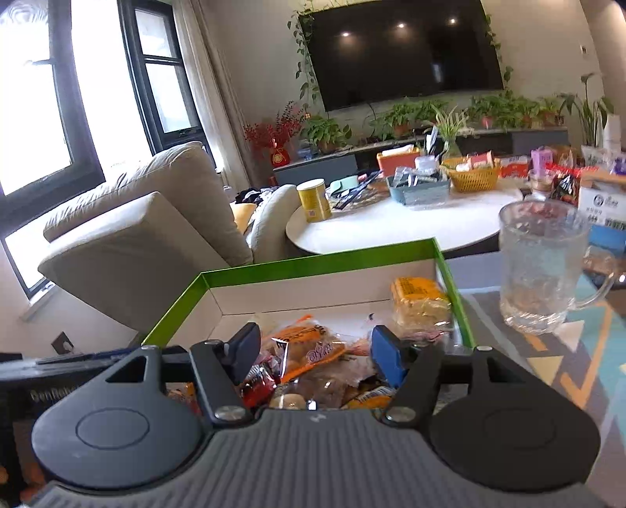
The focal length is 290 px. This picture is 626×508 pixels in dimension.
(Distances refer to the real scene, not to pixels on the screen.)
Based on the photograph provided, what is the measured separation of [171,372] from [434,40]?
264.7 cm

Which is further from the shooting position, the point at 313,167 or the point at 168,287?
the point at 313,167

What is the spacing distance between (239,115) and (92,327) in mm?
2019

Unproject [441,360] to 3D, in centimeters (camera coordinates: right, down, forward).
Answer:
(3.9, 3.2, 8.1)

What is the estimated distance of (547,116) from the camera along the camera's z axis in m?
1.680

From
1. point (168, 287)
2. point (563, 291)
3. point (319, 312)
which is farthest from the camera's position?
point (168, 287)

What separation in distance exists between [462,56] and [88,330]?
10.001ft

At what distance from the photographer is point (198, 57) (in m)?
1.756

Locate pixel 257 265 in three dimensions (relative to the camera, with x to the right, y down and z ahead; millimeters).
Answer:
(-67, 7, 328)

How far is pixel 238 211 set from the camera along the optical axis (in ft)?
3.660

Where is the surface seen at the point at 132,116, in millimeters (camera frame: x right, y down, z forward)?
(-1181, -923, 1421)

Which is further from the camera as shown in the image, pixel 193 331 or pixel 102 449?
pixel 193 331

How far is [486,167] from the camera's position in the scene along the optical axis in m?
0.731

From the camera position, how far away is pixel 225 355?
0.321 feet

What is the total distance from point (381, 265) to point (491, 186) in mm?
696

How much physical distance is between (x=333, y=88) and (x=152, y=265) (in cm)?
217.3

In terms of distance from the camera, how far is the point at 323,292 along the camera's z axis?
0.326 metres

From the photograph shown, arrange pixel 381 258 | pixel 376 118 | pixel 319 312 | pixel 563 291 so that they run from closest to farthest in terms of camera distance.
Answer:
pixel 563 291 → pixel 381 258 → pixel 319 312 → pixel 376 118

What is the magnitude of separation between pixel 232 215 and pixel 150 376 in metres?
0.611

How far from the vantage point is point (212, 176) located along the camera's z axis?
1.856ft

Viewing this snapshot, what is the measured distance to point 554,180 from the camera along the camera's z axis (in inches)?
24.78

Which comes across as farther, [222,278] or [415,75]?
[415,75]

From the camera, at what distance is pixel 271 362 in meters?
0.214
